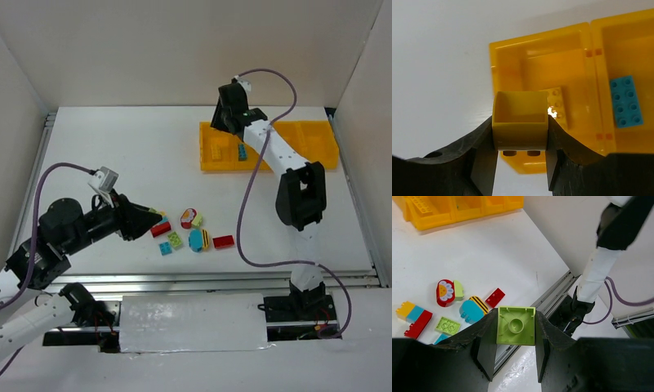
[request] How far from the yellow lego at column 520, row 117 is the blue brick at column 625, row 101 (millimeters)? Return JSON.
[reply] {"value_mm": 183}
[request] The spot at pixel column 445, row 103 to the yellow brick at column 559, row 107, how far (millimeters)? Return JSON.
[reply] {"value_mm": 203}
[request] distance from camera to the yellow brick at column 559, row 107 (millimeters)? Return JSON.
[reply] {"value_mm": 280}
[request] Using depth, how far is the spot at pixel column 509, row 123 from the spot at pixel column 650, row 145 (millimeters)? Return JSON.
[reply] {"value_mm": 228}
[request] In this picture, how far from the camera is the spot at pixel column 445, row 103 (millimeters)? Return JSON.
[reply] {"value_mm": 357}
